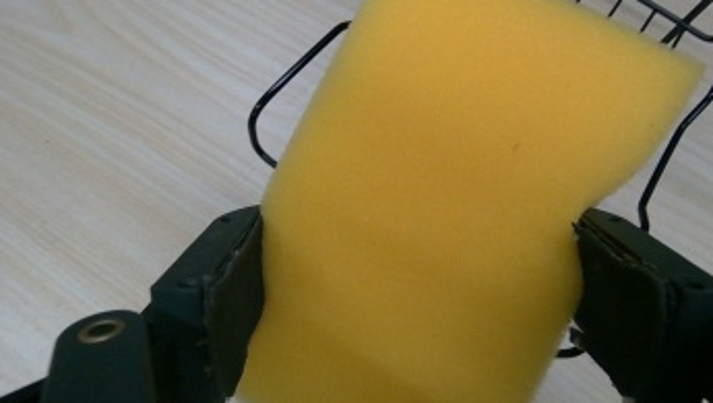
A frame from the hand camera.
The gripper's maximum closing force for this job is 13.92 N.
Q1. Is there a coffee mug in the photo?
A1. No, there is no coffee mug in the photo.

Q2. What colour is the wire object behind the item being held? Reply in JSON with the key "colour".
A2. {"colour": "black"}

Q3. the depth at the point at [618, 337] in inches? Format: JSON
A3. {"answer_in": 3.0}

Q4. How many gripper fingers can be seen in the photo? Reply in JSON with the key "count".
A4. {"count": 2}

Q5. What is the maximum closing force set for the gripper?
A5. The gripper's maximum closing force is set at 13.92 N.

